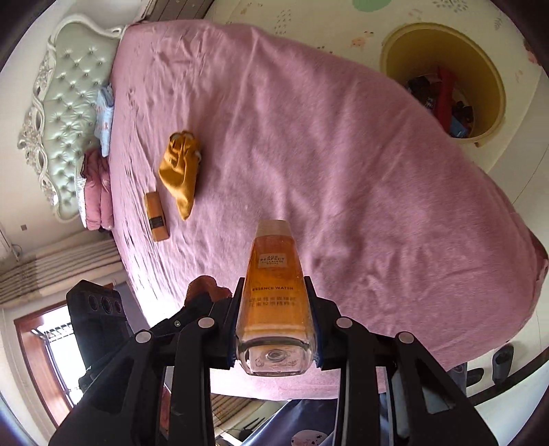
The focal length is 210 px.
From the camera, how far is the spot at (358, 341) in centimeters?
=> approximately 6.4 cm
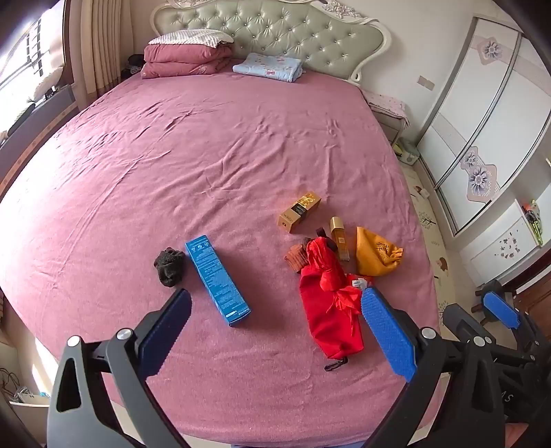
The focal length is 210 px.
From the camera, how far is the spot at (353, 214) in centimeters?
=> approximately 56.2 cm
